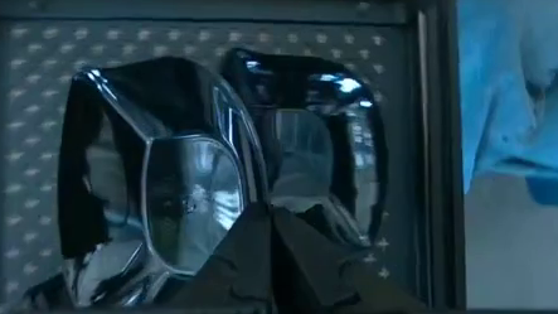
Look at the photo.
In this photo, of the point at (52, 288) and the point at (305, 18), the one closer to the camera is the point at (52, 288).
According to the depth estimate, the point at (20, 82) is 7.6 in from the camera.
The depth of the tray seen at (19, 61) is 7.6 in.
